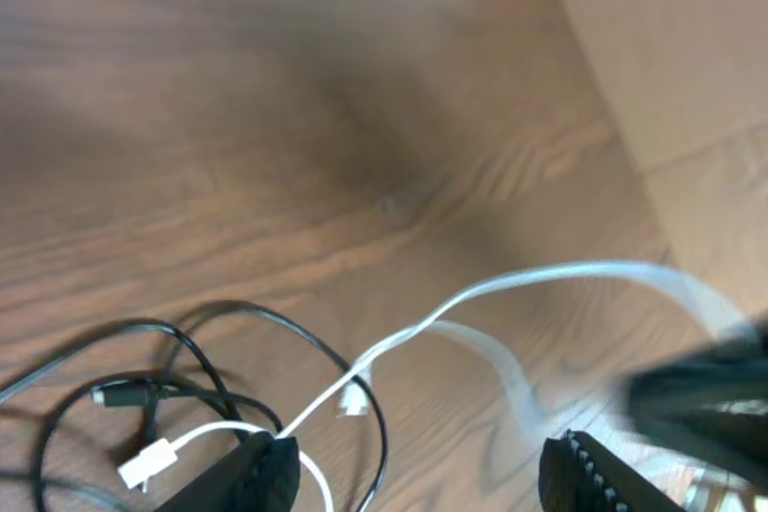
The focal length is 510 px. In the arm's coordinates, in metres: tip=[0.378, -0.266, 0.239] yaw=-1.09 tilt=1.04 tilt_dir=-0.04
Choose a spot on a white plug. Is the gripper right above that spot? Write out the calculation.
White plug: pixel (156, 458)
Where the gripper would land: (122, 474)
Error right in the picture ~ 0.015 m
Error up in the picture ~ 0.010 m
Picture right, in the arm's axes = (cos(yaw), sin(yaw)) = (cos(-1.09), sin(-1.09)) = (0.462, -0.887)
Picture up, in the arm's axes = (-sin(yaw), cos(yaw)) = (0.887, 0.462)
Move = error right * picture right + error up * picture up = 0.015 * (0.462, -0.887) + 0.010 * (0.887, 0.462) = (0.016, -0.009) m
Target = tip + move = (0.378, -0.266) + (0.016, -0.009) = (0.394, -0.275) m
Distance to move = sqrt(0.016**2 + (-0.009)**2) = 0.018 m
Lined up (within 0.02 m)? 0.018 < 0.02, so yes
